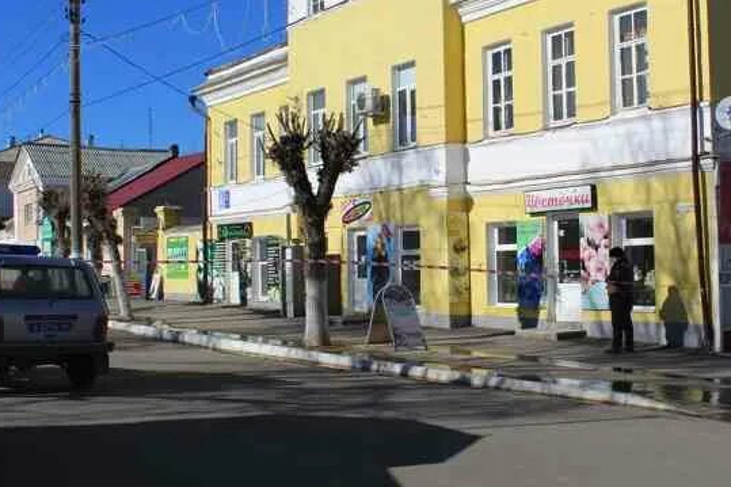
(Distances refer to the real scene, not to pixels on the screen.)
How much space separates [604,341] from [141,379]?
336 inches

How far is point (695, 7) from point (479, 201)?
23.1 ft

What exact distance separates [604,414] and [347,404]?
3.15m

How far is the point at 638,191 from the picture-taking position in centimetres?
1953

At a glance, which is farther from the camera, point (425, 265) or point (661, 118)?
point (425, 265)

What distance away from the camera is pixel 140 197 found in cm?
4579

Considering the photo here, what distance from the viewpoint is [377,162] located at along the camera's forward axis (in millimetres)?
26281

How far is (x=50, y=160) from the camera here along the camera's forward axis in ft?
181

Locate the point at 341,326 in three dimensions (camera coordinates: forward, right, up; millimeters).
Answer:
(25205, -552, -1907)

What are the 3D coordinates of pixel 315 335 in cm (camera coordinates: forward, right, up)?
(2049, -93, -172)

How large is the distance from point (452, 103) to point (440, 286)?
4076 millimetres

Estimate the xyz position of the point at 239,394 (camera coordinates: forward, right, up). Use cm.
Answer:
(1461, -166, -199)

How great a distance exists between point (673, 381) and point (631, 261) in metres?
5.38

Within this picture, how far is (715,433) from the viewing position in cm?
1086

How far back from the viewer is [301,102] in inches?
1164

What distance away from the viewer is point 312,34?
95.1 feet

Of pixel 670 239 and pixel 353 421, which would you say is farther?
pixel 670 239

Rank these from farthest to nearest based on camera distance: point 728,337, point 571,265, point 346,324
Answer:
1. point 346,324
2. point 571,265
3. point 728,337

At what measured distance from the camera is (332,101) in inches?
1106

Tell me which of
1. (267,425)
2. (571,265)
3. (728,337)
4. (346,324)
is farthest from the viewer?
(346,324)

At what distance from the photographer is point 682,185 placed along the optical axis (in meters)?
18.6

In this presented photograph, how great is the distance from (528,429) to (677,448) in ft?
6.00

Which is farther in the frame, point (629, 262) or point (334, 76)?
point (334, 76)
